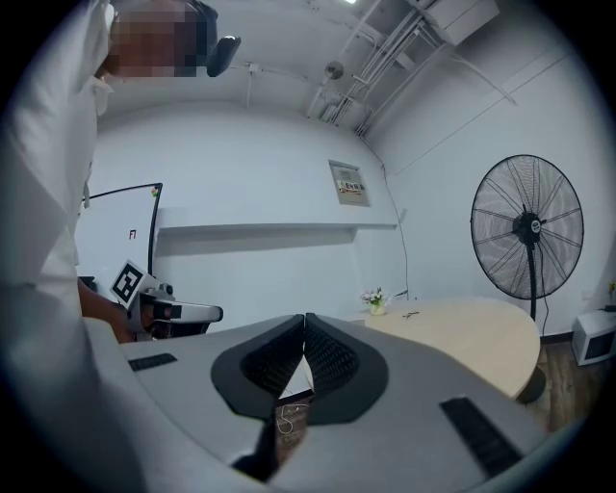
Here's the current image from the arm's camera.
Comparing pixel (373, 131) and pixel (346, 194), the smaller distance from the camera belongs to pixel (346, 194).
In the comparison between pixel (315, 310) and pixel (412, 236), the closer to the camera is pixel (315, 310).
From the viewpoint of this photo, pixel (294, 221) is 4 feet away.
Of pixel (388, 154) and pixel (224, 244), the one with the larger depth is pixel (388, 154).
